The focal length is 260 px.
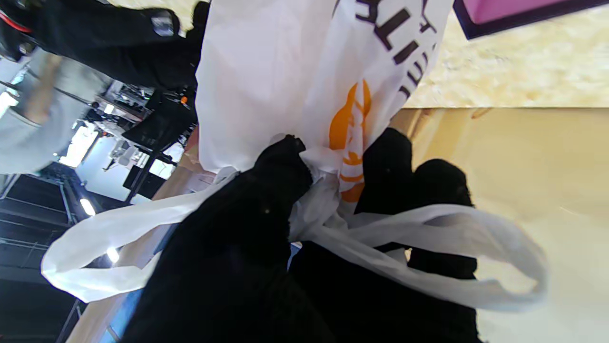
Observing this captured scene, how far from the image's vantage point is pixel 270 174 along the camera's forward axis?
0.278ft

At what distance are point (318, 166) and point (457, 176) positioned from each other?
0.05 metres

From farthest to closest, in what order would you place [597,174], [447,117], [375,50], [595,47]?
1. [447,117]
2. [597,174]
3. [595,47]
4. [375,50]

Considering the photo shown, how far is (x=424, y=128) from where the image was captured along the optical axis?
0.47 metres

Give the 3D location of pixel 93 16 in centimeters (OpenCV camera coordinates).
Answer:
(-15.6, -11.8, 19.0)

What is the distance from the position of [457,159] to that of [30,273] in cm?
520.7

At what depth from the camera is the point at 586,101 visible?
31.0 centimetres

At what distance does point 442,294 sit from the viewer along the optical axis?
78 mm

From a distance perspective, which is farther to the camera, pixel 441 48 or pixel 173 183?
pixel 173 183

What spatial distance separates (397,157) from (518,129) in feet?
1.27

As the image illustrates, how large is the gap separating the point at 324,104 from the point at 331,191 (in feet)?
0.11

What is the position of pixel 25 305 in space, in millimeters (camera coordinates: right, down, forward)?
(-3516, 1646, 3221)

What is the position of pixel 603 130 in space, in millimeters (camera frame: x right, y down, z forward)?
(380, -57, 319)

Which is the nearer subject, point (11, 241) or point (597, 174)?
point (597, 174)

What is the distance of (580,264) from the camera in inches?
11.11

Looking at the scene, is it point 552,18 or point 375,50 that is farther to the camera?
point 552,18

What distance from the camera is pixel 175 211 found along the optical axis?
10.9 centimetres

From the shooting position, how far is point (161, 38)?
0.620 ft

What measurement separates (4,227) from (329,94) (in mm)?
5478

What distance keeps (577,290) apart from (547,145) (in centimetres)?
18.4

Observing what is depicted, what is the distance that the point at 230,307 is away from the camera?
0.05 meters

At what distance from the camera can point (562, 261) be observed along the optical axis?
29.2 cm

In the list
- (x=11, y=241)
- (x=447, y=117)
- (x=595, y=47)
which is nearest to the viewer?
(x=595, y=47)
